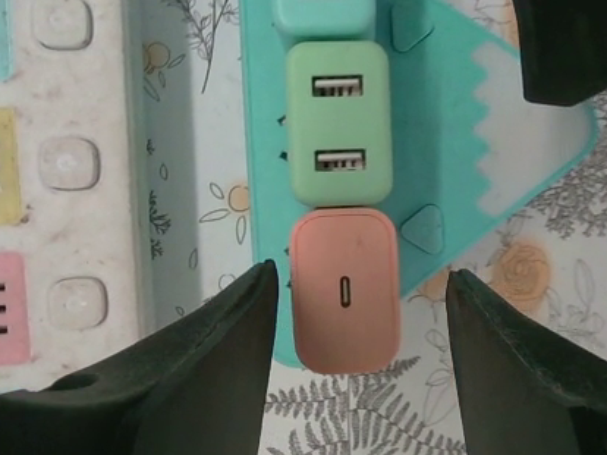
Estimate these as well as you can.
If the pink plug at (346, 291) stays put and the teal socket at (446, 121) is nudged sideways toward it, is the teal socket at (446, 121) nudged left or right?
1) right 2) left
Answer: 2
Which way, left or right in the camera view, would the teal socket at (446, 121) need to slide to close the horizontal gap with the pink plug at (346, 291)?
1) right 2) left
Answer: 2
